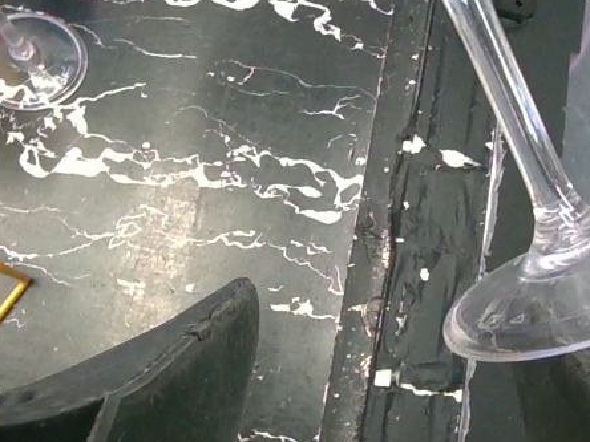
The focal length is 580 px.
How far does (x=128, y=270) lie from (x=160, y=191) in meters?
0.053

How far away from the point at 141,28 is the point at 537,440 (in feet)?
1.260

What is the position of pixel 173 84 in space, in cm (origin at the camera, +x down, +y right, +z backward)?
(-9.3, -8.0, -40.7)

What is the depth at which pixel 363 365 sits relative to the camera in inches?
14.79

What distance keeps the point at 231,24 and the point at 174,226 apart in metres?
0.151

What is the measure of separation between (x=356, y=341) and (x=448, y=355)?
6.4 cm

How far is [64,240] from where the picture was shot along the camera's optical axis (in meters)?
0.378

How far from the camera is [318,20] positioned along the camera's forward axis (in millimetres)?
427

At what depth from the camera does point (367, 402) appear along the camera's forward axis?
0.370 meters

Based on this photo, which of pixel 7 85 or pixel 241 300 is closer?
pixel 241 300

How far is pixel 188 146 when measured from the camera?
39.7 centimetres

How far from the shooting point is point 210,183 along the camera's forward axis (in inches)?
15.46

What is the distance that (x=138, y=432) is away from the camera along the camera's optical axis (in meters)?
0.082

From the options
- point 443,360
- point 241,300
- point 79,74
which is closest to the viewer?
point 241,300

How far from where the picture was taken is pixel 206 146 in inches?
15.68

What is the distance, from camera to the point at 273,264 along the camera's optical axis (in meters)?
0.383

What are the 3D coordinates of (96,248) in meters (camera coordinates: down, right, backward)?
(0.017, -0.120, -0.378)

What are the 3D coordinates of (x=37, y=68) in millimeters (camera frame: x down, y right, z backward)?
(-99, -164, -401)

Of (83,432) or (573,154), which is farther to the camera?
(573,154)

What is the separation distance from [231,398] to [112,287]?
0.264 m

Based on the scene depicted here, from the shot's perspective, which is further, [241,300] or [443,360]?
[443,360]

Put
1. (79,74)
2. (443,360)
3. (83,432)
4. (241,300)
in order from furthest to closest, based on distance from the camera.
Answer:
1. (79,74)
2. (443,360)
3. (241,300)
4. (83,432)

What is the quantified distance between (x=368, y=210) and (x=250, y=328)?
0.263 metres
